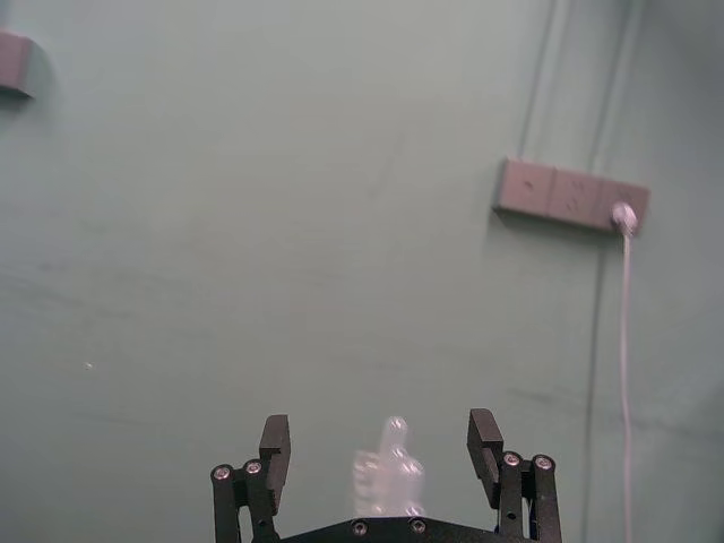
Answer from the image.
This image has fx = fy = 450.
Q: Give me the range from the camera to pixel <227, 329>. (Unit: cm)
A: About 76 cm
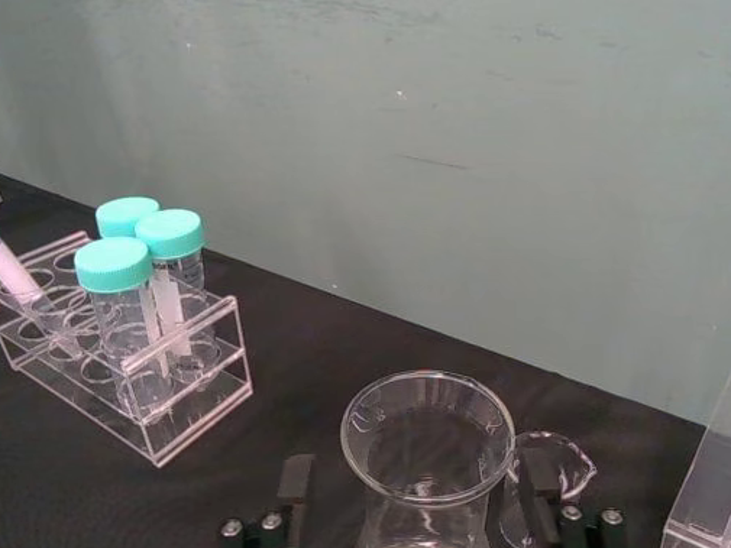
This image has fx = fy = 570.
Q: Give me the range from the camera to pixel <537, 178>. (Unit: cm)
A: About 70 cm
